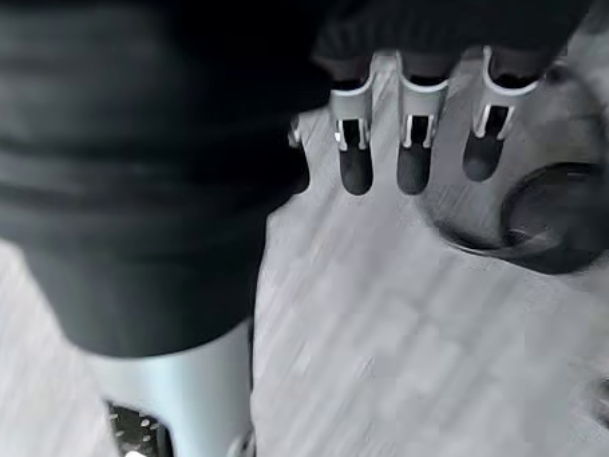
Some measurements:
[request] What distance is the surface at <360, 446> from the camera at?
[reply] 76.6 cm.
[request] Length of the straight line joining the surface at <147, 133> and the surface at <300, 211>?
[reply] 97.4 cm.
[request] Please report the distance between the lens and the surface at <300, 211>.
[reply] 102.3 cm.
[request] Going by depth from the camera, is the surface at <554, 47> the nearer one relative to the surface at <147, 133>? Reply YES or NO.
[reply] NO.
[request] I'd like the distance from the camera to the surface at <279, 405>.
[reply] 93.1 cm.
